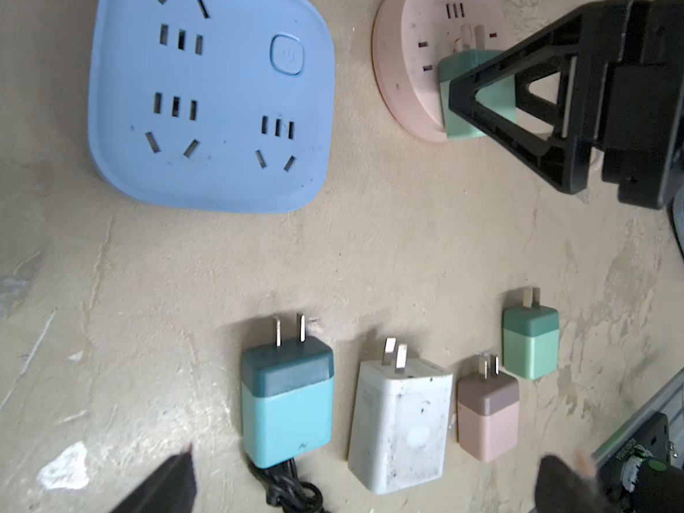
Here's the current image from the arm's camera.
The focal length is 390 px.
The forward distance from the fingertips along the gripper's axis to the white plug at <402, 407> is eight centimetres.
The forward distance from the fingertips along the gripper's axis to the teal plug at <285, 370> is seven centimetres.
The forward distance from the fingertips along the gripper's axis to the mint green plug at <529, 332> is sixteen centimetres.
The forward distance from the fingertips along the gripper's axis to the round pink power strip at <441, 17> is twenty-one centimetres.
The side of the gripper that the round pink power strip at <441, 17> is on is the right.
